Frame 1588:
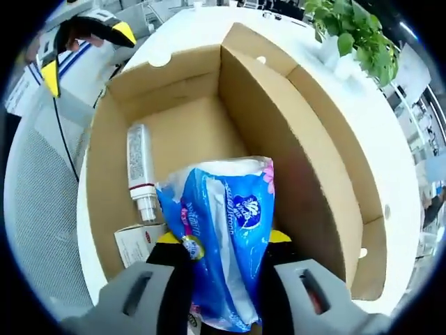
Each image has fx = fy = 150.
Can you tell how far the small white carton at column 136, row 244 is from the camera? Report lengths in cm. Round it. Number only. 8
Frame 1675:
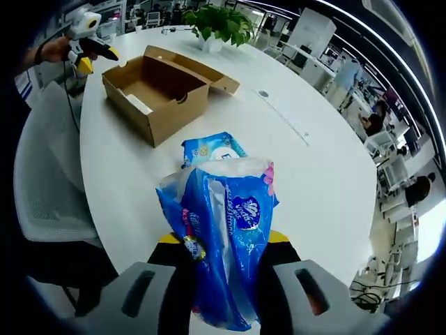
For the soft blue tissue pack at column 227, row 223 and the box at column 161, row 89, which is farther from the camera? box
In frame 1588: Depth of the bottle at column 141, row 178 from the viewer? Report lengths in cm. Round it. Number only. 13
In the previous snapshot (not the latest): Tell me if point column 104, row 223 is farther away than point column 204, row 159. no
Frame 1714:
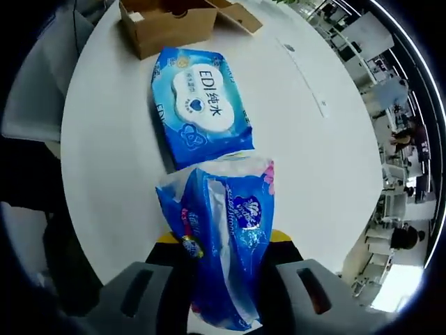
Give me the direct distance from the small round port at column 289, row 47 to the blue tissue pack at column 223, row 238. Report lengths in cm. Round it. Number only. 52
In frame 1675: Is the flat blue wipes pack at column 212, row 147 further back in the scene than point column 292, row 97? no
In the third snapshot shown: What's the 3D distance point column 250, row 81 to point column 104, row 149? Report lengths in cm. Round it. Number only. 27
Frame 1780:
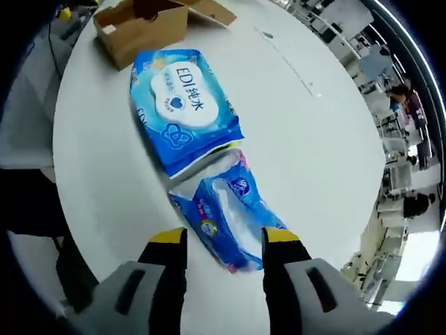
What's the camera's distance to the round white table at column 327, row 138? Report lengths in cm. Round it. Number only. 27
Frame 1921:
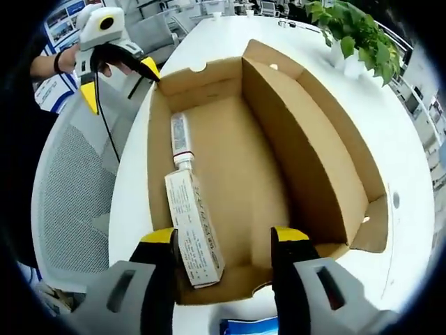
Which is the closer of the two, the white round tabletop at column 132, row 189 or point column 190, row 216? point column 190, row 216
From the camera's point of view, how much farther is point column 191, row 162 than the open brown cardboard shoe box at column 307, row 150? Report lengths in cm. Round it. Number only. 7
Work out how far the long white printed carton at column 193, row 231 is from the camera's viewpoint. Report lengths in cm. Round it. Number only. 12
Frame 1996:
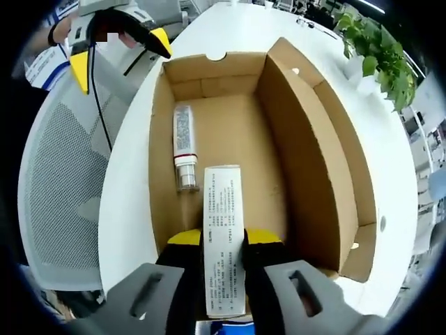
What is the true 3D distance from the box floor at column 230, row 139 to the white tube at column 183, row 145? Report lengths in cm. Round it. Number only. 7
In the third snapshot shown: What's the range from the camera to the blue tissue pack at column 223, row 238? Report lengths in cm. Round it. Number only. 6
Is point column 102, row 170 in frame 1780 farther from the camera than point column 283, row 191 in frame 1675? no
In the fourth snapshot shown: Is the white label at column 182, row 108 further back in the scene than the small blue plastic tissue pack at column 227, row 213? yes
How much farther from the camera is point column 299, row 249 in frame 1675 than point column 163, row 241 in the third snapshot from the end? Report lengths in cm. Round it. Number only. 16
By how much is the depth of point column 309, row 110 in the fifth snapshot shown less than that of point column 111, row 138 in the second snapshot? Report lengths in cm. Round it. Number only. 9
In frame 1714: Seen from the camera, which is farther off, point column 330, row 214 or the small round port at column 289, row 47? small round port at column 289, row 47
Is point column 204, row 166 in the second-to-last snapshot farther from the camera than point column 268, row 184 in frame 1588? yes
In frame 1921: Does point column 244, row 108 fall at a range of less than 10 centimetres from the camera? no
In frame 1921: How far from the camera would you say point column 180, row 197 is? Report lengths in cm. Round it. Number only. 13
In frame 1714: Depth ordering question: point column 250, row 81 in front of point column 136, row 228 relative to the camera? no
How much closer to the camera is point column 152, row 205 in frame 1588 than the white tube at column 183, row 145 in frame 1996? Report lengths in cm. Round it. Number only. 4
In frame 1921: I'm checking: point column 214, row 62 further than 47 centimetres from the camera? no
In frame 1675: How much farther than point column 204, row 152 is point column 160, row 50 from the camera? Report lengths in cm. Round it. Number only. 11
